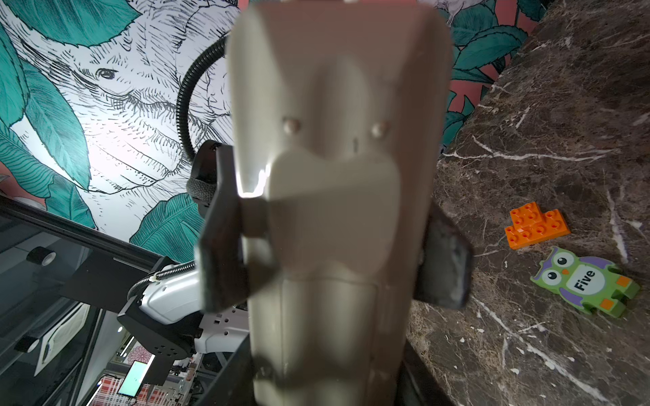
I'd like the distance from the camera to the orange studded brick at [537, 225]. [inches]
12.0 in
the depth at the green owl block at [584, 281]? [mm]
242 mm
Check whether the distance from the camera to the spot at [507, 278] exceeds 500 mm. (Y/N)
N
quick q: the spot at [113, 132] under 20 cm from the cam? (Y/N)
N
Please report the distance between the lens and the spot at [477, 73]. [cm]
55.7 cm
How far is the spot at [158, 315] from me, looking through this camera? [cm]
30.2 cm
